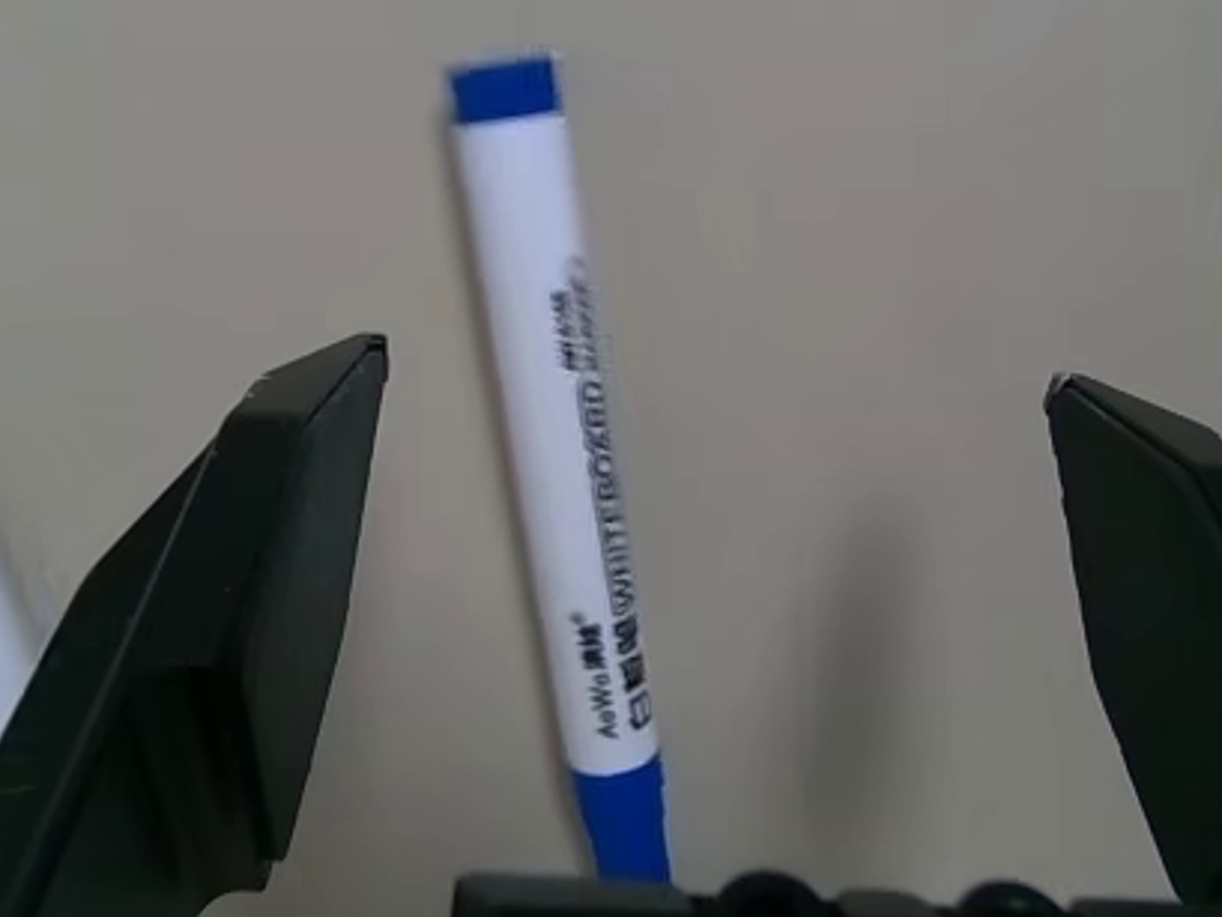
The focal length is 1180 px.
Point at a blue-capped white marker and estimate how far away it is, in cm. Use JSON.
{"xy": [515, 159], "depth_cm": 16.2}
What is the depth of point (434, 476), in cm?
18.0
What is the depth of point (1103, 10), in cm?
16.8
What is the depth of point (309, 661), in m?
0.10
